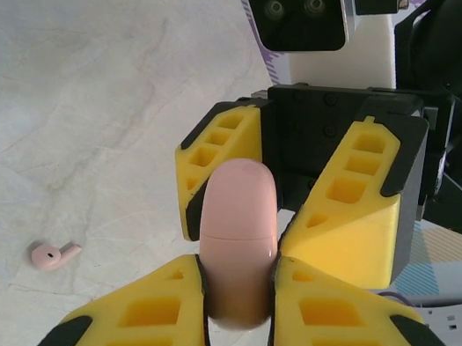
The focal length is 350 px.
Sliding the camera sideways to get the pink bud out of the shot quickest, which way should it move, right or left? Right.
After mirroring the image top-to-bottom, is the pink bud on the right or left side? Left.
